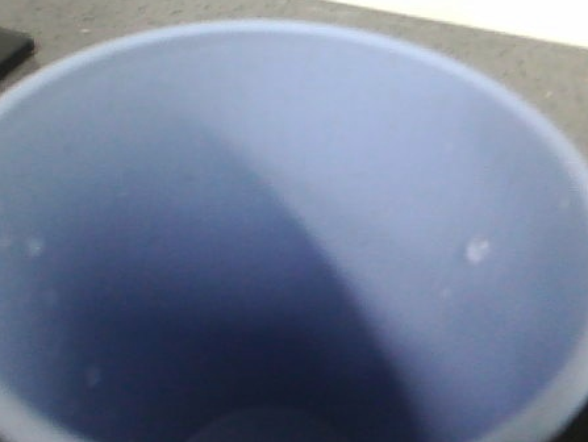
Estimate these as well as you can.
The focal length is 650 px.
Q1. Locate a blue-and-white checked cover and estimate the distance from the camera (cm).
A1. The camera can't see the blue-and-white checked cover from here.

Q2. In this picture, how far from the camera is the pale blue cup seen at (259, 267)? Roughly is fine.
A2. 13 centimeters

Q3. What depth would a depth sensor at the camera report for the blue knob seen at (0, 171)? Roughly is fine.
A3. This photo doesn't show any blue knob.

